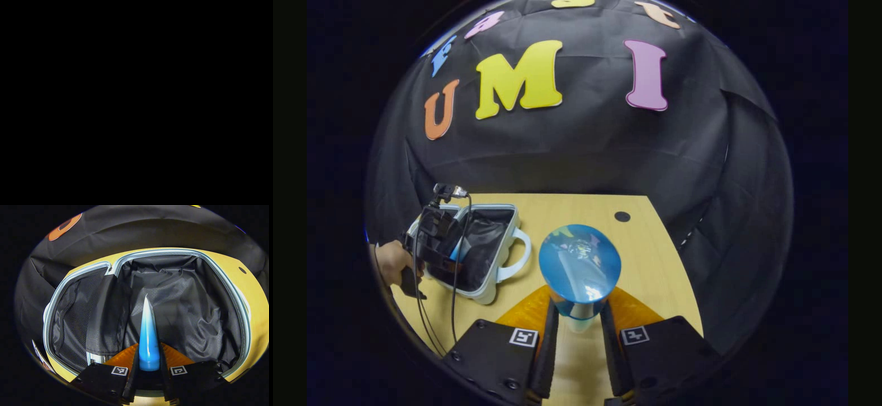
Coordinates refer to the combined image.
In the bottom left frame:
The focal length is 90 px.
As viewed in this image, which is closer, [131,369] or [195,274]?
[131,369]

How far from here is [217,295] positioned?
0.113m

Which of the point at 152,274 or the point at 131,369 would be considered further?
the point at 152,274

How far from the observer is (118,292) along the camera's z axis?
15.6 cm

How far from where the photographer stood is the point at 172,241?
9.76 inches

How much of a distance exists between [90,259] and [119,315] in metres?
0.406

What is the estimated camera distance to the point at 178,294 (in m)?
0.162

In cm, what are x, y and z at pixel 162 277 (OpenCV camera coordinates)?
(6.4, -7.7, 19.2)

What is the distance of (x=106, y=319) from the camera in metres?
0.121

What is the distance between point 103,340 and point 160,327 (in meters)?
0.097

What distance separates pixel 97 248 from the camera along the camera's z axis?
295 millimetres

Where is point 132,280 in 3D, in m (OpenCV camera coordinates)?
(-0.006, -0.069, 0.208)

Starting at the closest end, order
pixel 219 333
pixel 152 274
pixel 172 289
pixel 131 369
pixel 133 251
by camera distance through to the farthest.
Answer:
pixel 131 369 → pixel 219 333 → pixel 172 289 → pixel 152 274 → pixel 133 251

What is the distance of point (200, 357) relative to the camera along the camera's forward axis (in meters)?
0.096

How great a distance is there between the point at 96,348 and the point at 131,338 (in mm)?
69

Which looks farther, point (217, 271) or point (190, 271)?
point (190, 271)

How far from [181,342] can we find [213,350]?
0.070 metres

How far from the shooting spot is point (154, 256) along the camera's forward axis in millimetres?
177

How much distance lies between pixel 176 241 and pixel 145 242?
12.7 centimetres

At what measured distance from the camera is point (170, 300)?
6.39 inches

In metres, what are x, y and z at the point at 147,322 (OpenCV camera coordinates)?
(0.020, 0.031, 0.137)

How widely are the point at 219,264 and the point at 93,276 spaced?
43.3cm

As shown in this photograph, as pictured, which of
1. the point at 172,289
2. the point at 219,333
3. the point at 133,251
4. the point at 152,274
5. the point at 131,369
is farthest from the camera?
the point at 133,251
